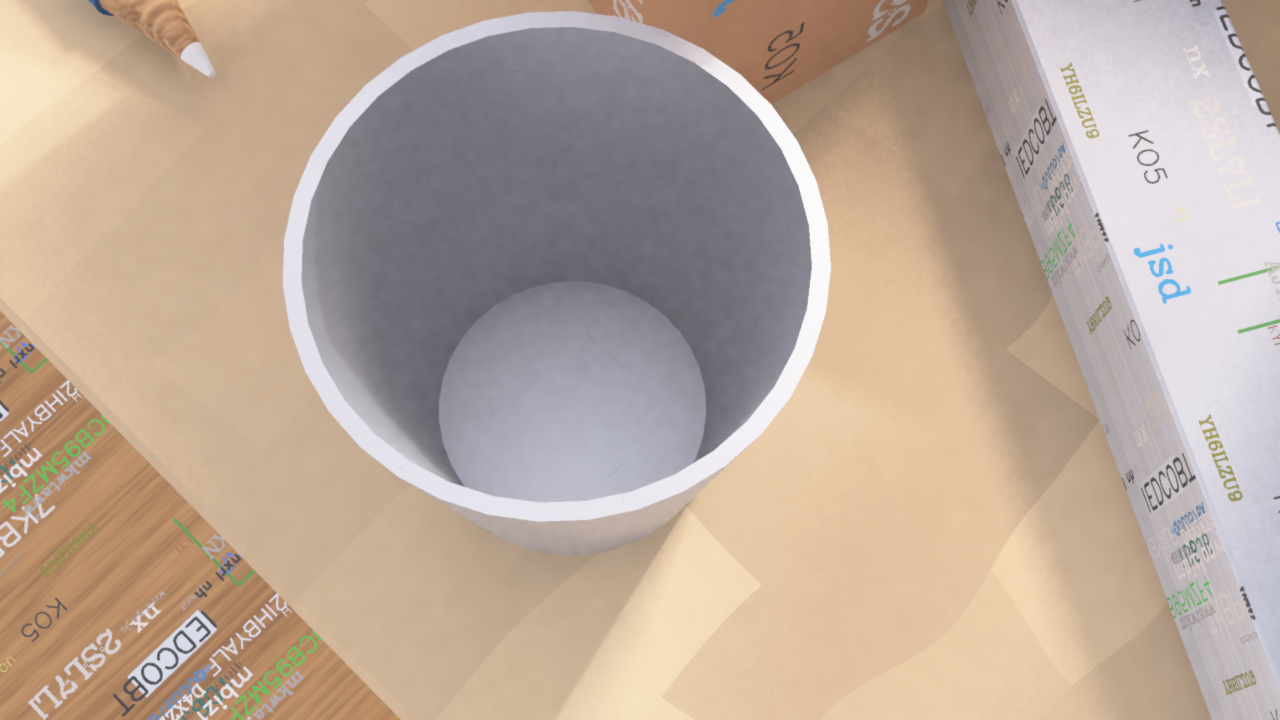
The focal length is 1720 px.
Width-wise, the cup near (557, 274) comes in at 8.8 cm.
